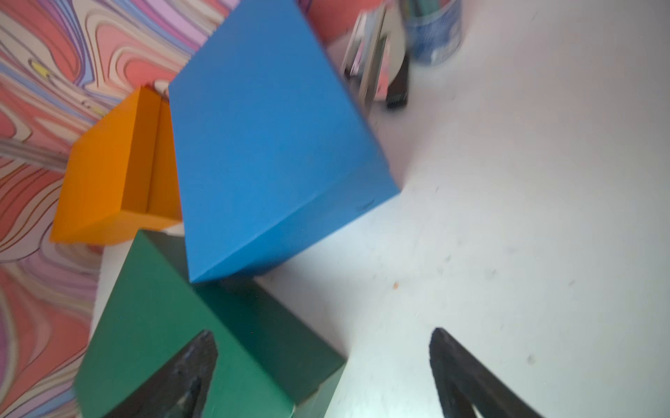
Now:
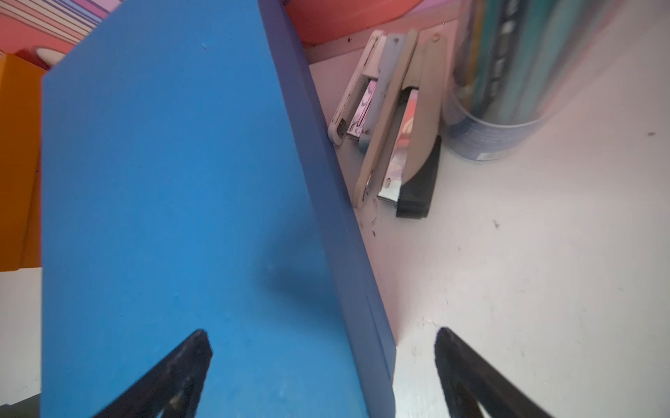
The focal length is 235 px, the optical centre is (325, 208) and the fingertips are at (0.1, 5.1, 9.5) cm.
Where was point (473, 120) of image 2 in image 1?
[420, 25]
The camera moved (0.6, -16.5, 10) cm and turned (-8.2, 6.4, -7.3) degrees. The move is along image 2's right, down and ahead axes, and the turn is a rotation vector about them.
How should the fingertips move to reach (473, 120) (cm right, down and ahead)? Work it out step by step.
Match in image 1: (420, 25)
Lens distortion: small, but non-square pixels can throw off triangulation
Estimated depth ≈ 14.6 cm
Right of the camera ≈ 9.2 cm
Down from the camera ≈ -5.2 cm
Offset = (right, down, depth) - fingertips = (9.2, -5.2, 14.6) - (0.1, 5.1, 9.5) = (9.1, -10.3, 5.1) cm
Would closing now pinch that exact spot? no
